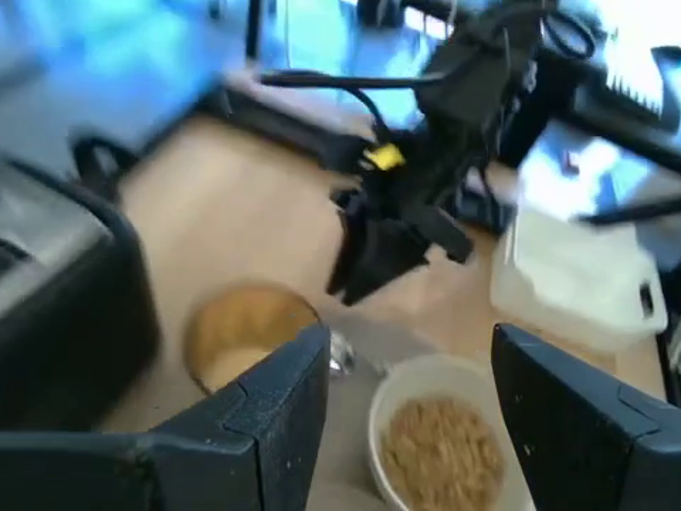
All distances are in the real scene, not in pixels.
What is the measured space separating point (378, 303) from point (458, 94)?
27.3 cm

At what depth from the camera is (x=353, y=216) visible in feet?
1.364

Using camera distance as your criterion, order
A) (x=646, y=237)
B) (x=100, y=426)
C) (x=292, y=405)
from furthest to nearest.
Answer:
(x=646, y=237), (x=100, y=426), (x=292, y=405)

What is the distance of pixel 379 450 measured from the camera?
0.384m

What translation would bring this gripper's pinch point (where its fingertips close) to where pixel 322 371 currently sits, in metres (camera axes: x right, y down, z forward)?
(-0.020, 0.003, -0.016)

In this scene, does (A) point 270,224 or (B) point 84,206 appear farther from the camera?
(A) point 270,224

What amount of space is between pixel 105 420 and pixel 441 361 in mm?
292

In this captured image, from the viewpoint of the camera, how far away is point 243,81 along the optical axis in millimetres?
741

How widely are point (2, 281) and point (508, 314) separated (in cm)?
50.1

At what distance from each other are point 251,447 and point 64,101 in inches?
91.06

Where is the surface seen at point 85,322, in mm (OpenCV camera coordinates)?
(-152, 40, 282)

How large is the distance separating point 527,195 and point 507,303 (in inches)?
10.22

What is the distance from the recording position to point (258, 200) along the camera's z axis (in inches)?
23.54

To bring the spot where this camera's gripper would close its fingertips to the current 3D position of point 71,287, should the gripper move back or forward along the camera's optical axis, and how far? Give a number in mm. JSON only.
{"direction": "forward", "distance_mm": 167}

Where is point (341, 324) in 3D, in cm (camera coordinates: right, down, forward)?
(0.2, 7.5, 50.4)

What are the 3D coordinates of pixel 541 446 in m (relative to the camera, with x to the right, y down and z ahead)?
(0.036, 0.034, 0.080)

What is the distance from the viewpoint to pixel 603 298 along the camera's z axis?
0.607 metres

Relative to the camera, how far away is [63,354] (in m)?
0.274

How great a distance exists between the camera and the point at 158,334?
15.65 inches

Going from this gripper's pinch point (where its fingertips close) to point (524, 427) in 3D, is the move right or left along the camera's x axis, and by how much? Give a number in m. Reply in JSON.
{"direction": "right", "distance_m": 0.019}

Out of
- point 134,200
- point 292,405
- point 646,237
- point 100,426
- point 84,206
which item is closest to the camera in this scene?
point 292,405

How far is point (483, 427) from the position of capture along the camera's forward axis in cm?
41.8

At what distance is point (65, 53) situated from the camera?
7.134 ft

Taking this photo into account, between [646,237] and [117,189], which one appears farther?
[646,237]

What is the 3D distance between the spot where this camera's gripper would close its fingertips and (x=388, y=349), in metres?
0.397

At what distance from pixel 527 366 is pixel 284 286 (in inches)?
17.57

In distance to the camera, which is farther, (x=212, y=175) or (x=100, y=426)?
(x=212, y=175)
